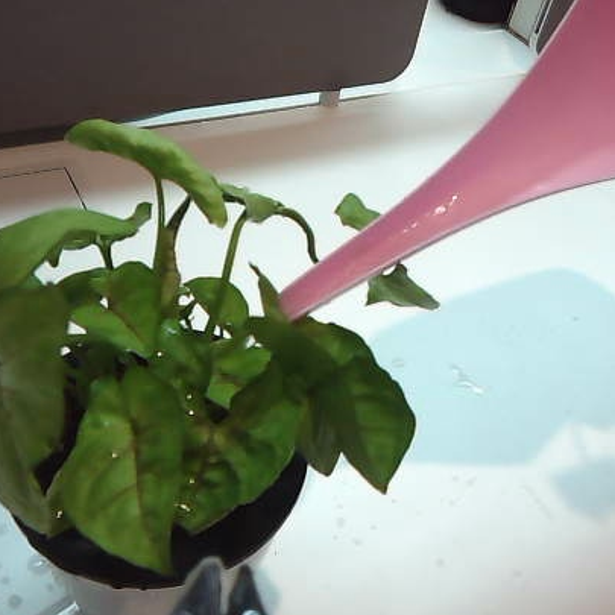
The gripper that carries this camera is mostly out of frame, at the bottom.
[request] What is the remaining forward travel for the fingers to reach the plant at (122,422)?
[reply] Something like 106 millimeters.
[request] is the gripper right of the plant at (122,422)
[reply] yes
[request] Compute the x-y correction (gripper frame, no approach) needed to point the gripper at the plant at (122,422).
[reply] It's 45 millimeters to the left and 54 millimeters down.
